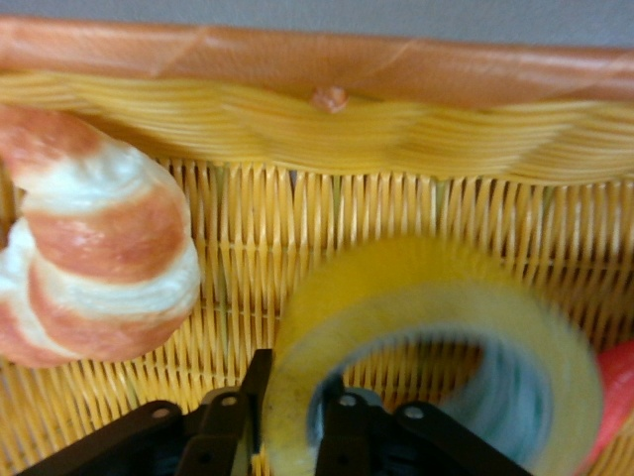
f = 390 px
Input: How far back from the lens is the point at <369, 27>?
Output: It's 13.5 cm away.
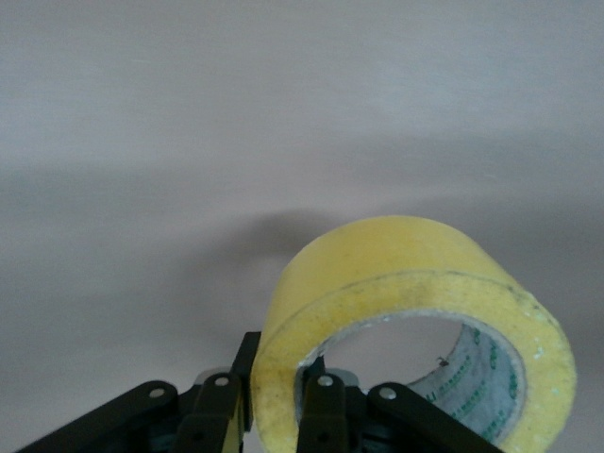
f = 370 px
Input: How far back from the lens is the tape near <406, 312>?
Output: It's 11.7 cm away.
